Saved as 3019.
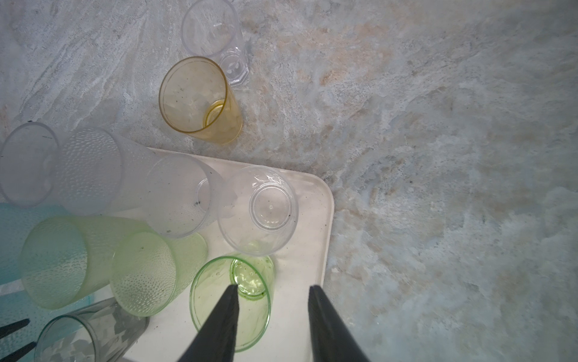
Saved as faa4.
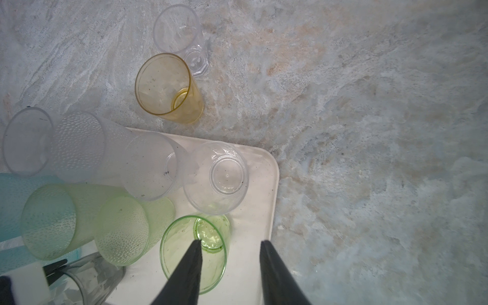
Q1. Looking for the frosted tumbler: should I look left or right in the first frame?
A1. Left.

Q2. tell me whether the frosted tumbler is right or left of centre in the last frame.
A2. Left.

